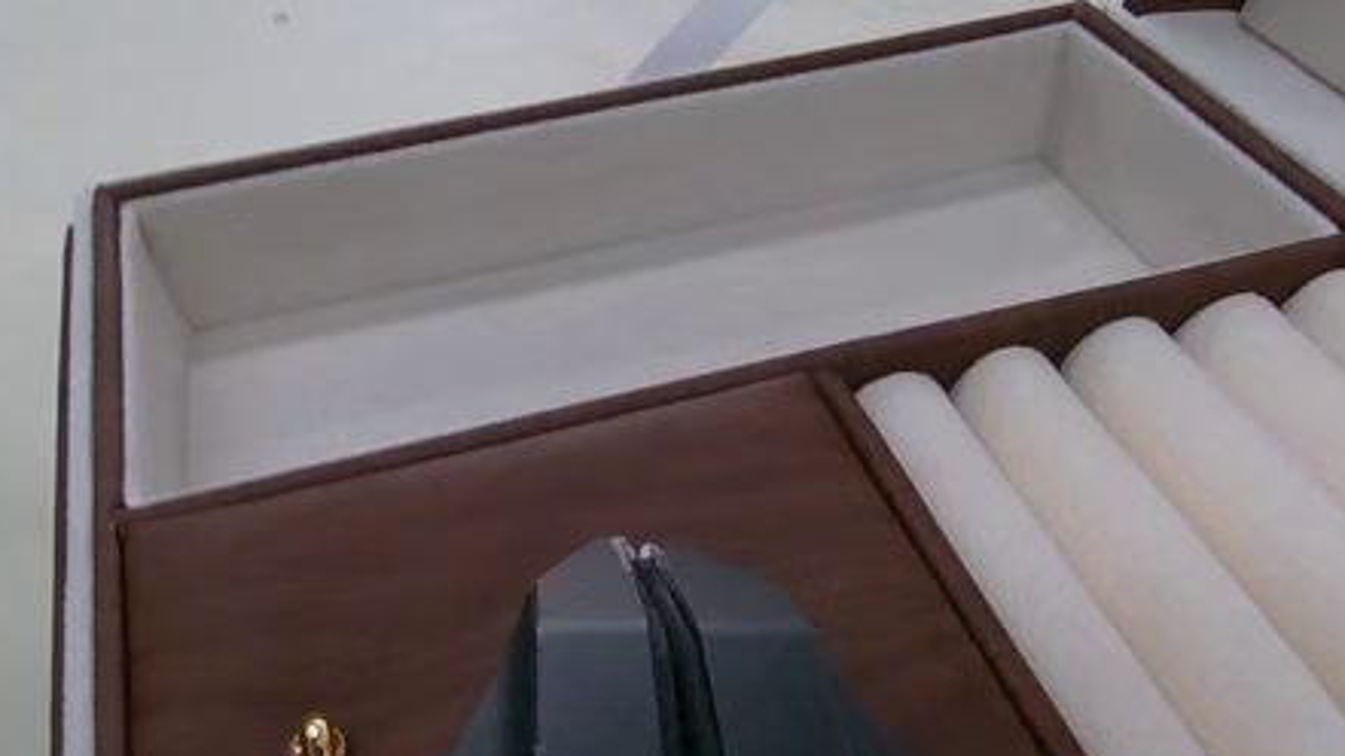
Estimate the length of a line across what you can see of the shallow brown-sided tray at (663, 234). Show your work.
Actual size ≈ 15.2 cm
Edge pixels: (124, 356), (1189, 116)
Size in the image = √((1189 − 124)² + (356 − 116)²) = 1092 px
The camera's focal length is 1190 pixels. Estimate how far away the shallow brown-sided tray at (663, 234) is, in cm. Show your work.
Distance from the camera = focal length × actual size ÷ size in the image = 1190 × 15.2 ÷ 1092 = 16.6 cm
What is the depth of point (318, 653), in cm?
11.7
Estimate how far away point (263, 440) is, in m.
0.168
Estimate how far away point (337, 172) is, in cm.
16.9
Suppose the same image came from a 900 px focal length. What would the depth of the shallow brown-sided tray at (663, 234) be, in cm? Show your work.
Distance from the camera = focal length × actual size ÷ size in the image = 900 × 15.2 ÷ 1092 = 12.5 cm
